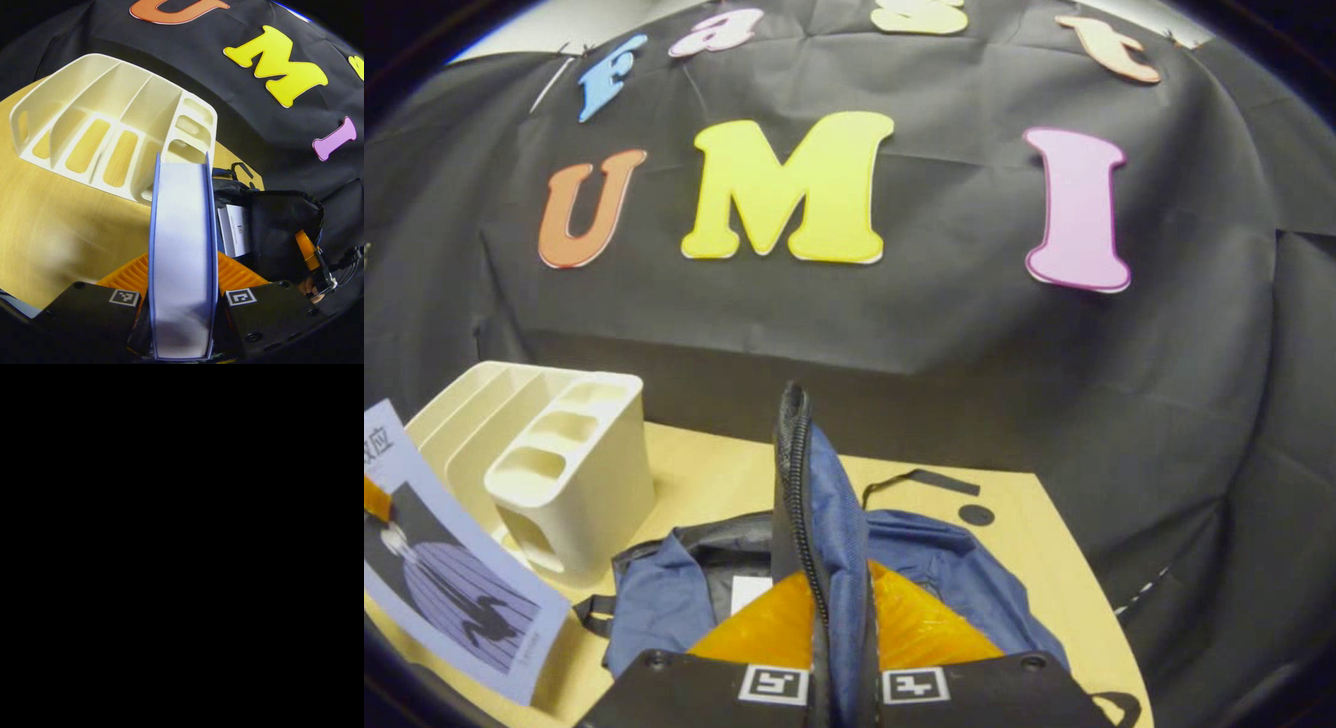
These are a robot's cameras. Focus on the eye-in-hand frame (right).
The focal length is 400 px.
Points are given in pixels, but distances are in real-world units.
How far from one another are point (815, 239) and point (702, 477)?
449 millimetres

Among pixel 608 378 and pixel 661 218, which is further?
pixel 661 218

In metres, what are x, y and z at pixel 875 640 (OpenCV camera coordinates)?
(0.007, 0.083, 0.077)

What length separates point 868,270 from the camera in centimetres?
56.0

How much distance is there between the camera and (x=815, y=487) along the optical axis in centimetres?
14.4

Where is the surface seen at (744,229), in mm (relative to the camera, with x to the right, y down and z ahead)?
(-173, -254, 587)

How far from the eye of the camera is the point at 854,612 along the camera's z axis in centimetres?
9.2

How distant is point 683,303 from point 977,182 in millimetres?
526

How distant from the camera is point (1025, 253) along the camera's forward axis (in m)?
0.485

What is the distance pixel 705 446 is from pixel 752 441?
8.5 cm

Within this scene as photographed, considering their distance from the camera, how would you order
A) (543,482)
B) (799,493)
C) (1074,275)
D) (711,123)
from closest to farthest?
1. (799,493)
2. (543,482)
3. (1074,275)
4. (711,123)

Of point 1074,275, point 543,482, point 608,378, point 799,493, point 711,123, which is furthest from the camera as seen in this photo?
point 711,123

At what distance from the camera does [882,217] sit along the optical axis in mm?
541

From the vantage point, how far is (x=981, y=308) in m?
0.526

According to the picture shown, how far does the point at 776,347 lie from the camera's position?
606mm

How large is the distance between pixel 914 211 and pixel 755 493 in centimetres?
52.3

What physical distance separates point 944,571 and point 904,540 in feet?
0.175

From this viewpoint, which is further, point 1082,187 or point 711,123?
point 711,123

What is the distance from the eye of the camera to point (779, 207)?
1.866 ft

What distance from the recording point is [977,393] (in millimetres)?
568

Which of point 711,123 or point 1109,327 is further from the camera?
point 711,123

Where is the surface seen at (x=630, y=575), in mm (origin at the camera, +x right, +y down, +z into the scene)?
(-222, 232, 279)

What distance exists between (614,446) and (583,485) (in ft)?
0.245
